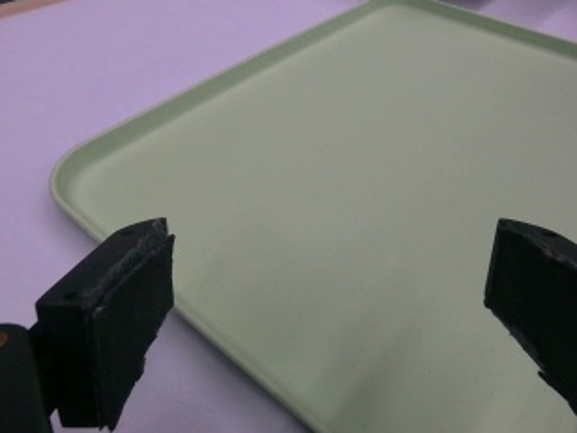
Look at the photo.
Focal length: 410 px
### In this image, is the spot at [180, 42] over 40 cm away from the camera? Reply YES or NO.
NO

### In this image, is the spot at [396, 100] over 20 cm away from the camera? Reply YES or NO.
YES

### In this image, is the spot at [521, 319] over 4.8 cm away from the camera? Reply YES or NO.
YES

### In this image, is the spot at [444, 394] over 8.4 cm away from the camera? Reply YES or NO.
YES

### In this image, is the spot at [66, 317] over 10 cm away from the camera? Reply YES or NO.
NO

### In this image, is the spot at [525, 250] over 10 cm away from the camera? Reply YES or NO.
NO

